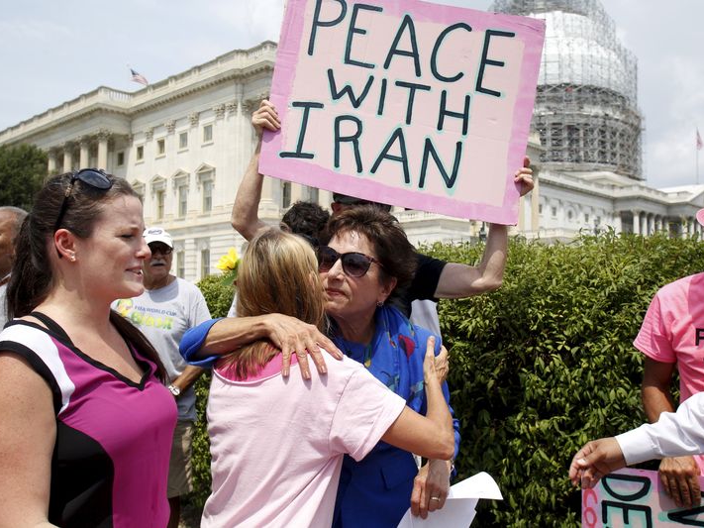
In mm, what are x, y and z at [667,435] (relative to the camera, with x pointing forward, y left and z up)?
(2365, -1068, -579)

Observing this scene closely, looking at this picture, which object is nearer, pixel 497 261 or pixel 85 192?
pixel 85 192

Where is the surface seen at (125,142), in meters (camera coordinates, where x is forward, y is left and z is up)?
(54.47, 17.84, 9.58)

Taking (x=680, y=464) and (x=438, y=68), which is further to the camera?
(x=438, y=68)

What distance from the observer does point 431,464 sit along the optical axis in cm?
218

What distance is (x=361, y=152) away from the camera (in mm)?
2940

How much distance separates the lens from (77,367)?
1681mm

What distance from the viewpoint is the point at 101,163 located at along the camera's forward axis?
53.2 metres

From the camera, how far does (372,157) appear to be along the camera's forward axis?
294cm

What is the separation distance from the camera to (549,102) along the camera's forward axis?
79779 millimetres

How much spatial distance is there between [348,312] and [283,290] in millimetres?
421

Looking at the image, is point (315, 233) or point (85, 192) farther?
point (315, 233)

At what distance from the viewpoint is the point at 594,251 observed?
3.74 metres

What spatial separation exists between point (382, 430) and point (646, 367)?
158cm

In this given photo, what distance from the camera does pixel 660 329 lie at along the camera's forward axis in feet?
9.21

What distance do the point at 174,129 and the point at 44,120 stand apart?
1652 cm

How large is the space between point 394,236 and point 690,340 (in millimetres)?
1248

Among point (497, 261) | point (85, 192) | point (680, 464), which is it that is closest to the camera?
point (85, 192)

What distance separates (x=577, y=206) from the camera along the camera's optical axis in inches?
2802

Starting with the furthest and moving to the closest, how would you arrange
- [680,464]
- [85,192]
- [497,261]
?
[497,261] > [680,464] > [85,192]

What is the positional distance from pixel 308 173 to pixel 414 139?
1.56 feet

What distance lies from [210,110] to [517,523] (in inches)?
1795

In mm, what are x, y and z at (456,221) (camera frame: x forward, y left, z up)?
(41767, -6292, 2554)
